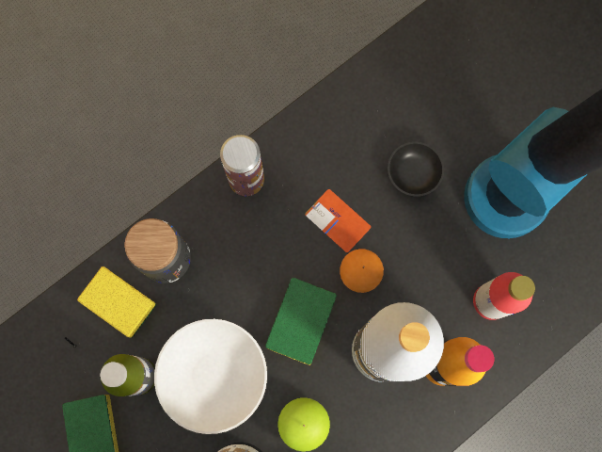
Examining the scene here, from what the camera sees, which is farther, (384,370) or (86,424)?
(86,424)

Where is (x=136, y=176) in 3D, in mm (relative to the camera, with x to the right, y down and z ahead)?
(-412, -124, 1908)

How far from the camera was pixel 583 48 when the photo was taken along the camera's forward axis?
3.885 ft

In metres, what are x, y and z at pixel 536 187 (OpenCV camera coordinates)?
(0.278, -0.045, 0.897)

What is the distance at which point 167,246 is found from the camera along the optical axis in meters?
0.996

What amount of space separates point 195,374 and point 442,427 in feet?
1.167

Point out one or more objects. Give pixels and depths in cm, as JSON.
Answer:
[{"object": "card", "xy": [338, 220], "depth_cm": 112.6}, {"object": "sponge", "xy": [301, 321], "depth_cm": 106.9}]

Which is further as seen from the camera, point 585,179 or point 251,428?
point 585,179

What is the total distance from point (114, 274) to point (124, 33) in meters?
1.086

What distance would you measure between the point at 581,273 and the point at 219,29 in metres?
1.224

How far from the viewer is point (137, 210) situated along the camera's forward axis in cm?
189.0

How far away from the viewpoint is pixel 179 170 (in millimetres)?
1911

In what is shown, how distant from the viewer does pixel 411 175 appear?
113.7 cm

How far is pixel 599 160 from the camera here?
2.570 ft

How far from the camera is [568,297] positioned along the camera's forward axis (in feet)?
3.624

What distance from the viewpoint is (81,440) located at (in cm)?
103.4

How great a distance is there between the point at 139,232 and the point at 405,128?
432 mm

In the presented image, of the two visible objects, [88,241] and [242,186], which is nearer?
[242,186]
